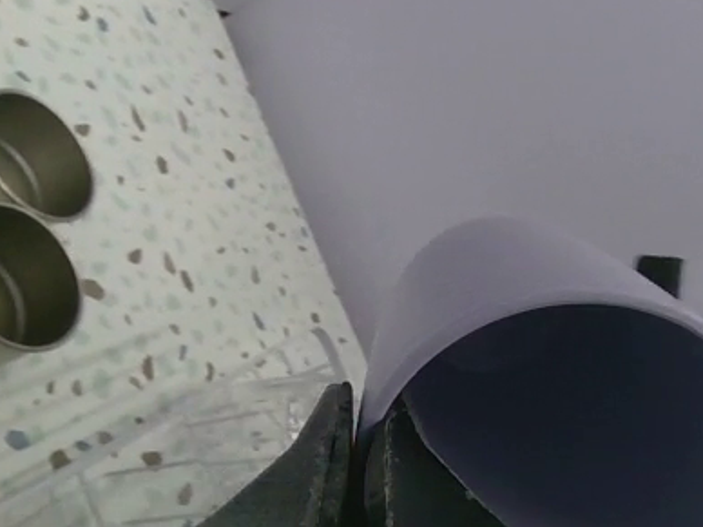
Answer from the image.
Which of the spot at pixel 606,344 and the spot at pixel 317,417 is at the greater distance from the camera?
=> the spot at pixel 606,344
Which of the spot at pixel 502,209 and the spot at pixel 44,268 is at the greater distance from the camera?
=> the spot at pixel 502,209
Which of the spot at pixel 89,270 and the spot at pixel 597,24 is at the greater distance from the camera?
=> the spot at pixel 597,24
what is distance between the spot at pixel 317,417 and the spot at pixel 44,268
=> 313 mm
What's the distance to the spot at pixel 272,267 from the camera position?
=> 767 mm
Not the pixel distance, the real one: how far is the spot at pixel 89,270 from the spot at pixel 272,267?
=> 266 mm
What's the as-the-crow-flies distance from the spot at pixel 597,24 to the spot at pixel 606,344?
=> 727 mm
